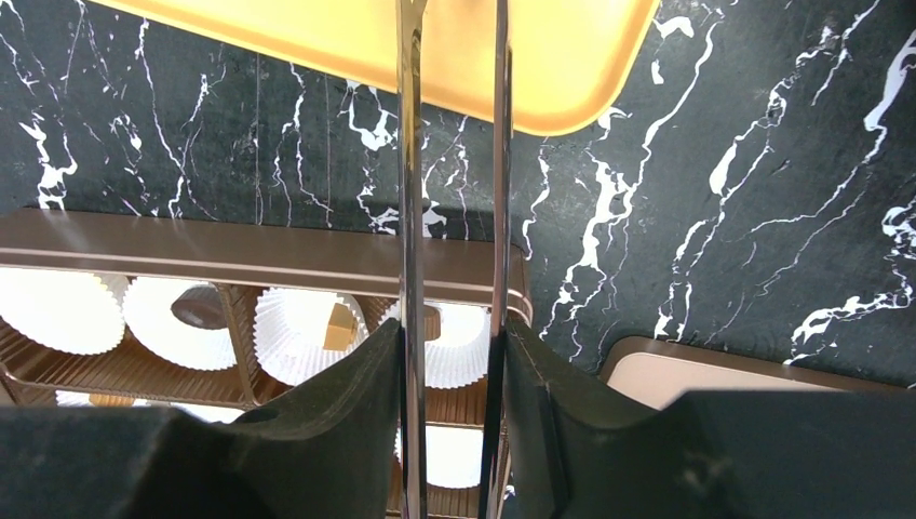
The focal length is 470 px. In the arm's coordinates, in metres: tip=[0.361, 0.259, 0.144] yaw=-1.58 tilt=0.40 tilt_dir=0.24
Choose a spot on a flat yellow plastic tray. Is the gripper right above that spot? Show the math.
Flat yellow plastic tray: pixel (563, 55)
Spot straight below the gripper: (475, 193)
Error right in the picture ≈ 0.040 m
Error up in the picture ≈ 0.070 m
Picture right, in the arm's axes = (cos(yaw), sin(yaw)) = (cos(-1.58), sin(-1.58)) = (-0.009, -1.000)
Picture up, in the arm's axes = (-sin(yaw), cos(yaw)) = (1.000, -0.009)
Move = error right * picture right + error up * picture up = 0.040 * (-0.009, -1.000) + 0.070 * (1.000, -0.009) = (0.070, -0.041) m
Goal = tip + move = (0.361, 0.259) + (0.070, -0.041) = (0.431, 0.218) m
Distance to move = sqrt(0.070^2 + (-0.041)^2) = 0.081 m
Lined up (within 0.02 m)? 0.081 >= 0.02, so no
